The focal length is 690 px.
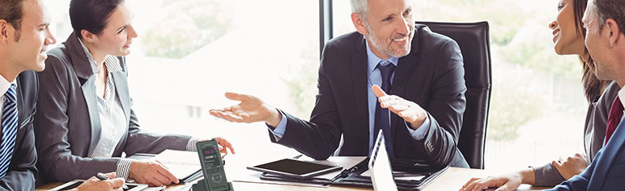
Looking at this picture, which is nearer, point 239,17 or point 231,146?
point 231,146

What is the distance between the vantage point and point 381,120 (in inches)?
93.7

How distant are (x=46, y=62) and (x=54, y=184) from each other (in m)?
0.42

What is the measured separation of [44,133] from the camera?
209cm

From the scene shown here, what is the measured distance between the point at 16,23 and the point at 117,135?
2.35 feet

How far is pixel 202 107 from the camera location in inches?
169

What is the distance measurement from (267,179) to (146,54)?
2.56 meters

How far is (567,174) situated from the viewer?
1.83 metres

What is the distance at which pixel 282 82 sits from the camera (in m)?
4.22

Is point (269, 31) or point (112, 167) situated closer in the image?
point (112, 167)

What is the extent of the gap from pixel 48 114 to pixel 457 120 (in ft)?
4.25

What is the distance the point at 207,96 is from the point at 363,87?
2.04m

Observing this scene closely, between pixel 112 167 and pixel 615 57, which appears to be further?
pixel 112 167

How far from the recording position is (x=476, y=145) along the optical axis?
94.5 inches

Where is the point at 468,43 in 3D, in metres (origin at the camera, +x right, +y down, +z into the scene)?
(0.55, -0.19, 2.45)

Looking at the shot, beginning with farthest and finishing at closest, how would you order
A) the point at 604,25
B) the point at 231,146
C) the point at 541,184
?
the point at 231,146 > the point at 541,184 > the point at 604,25

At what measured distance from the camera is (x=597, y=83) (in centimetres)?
192

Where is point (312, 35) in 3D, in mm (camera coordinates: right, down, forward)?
(2, -324, 3702)

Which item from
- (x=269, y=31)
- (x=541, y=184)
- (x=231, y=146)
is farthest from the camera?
(x=269, y=31)

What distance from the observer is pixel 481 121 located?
2391 mm

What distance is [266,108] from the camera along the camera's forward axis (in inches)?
86.3

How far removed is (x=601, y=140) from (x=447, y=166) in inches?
19.1

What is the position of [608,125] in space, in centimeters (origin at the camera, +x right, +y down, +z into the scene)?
(68, 7, 158)
